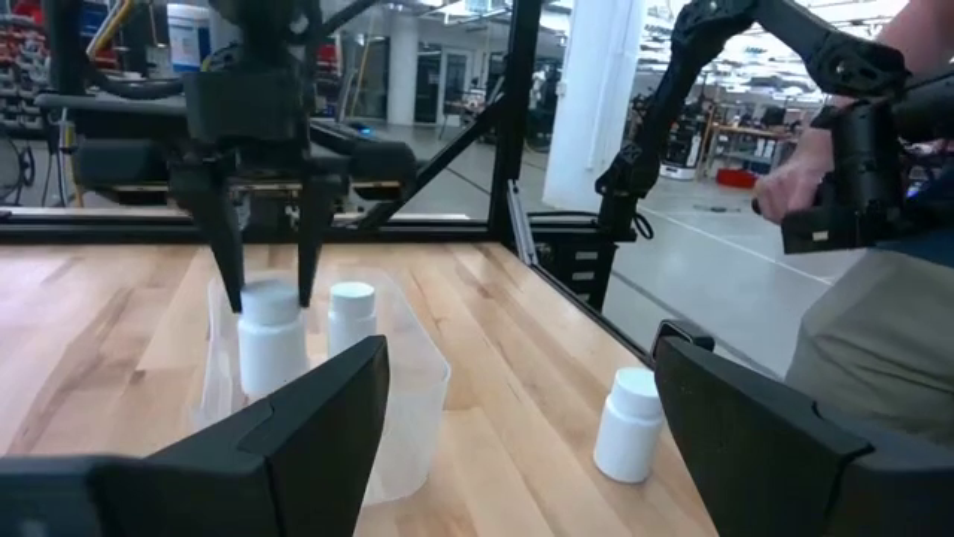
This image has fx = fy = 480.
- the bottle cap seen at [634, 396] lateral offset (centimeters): right by 8
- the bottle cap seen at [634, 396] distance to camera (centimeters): 28
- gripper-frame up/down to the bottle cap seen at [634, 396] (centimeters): down by 10
